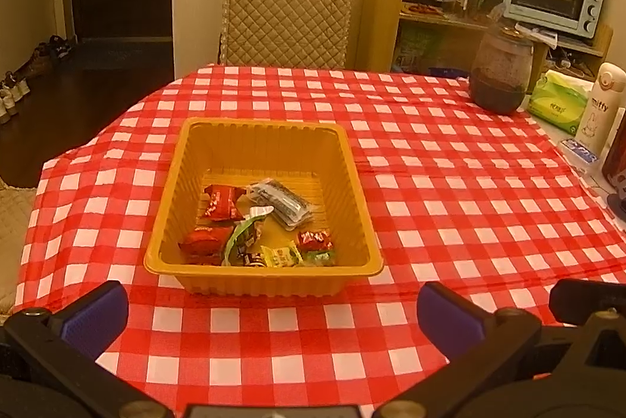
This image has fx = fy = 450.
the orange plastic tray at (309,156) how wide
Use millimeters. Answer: Approximately 213 mm.
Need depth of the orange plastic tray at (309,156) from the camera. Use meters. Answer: Approximately 0.602 m.
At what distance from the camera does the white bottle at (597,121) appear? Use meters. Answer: Approximately 0.681 m.
